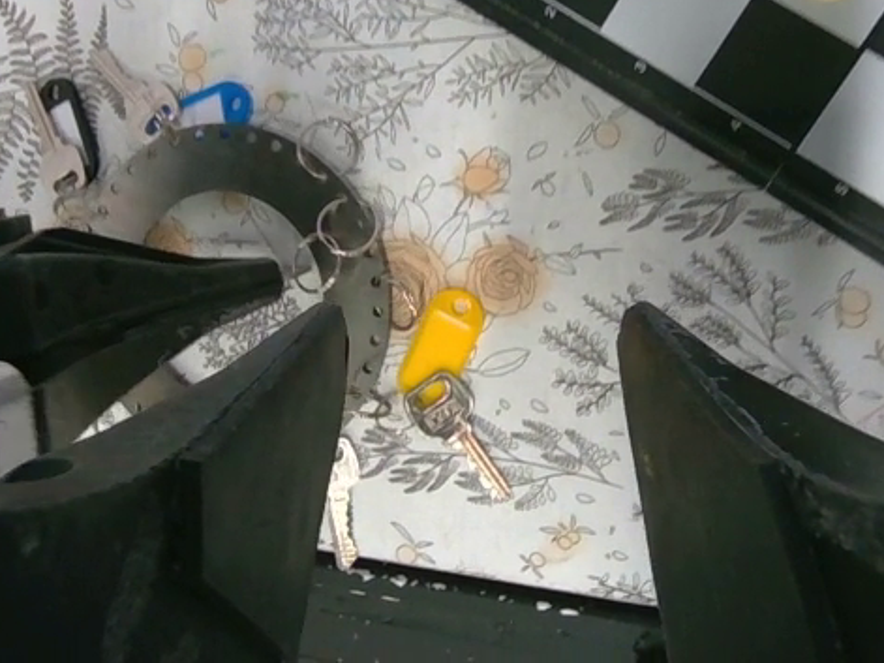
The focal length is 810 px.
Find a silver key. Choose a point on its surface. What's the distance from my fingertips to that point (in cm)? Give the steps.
Where the fingertips would meet: at (482, 321), depth ≈ 14.9 cm
Silver key: at (342, 521), depth ≈ 32.1 cm
Forward = object depth - fingertip depth = 32.1 - 14.9 = 17.2 cm
Right of the fingertips ≈ -5.6 cm
Down from the fingertips ≈ 10.0 cm
Distance = sqrt(forward^2 + right^2 + down^2) = sqrt(17.2^2 + (-5.6)^2 + 10.0^2) = 20.7 cm
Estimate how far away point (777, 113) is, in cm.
25.2
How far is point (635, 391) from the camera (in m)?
0.137
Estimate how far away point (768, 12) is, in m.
0.252
